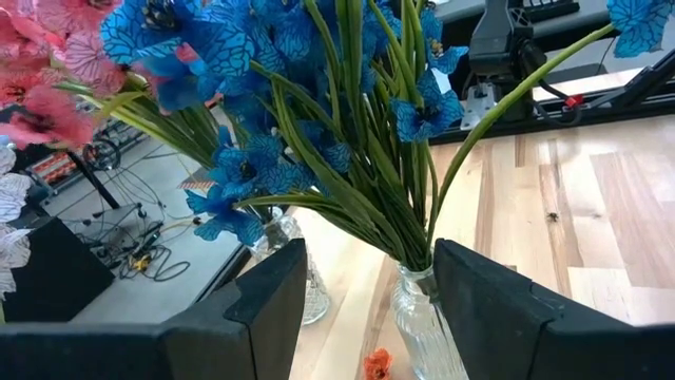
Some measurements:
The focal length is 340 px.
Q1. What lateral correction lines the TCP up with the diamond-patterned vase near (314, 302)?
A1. 3.9 centimeters to the left, approximately.

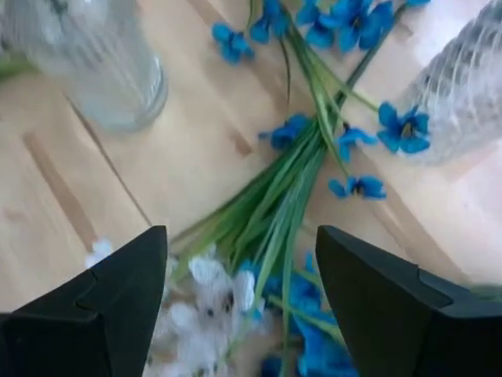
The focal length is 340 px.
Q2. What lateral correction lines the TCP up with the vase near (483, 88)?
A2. 10.2 centimeters to the right, approximately.

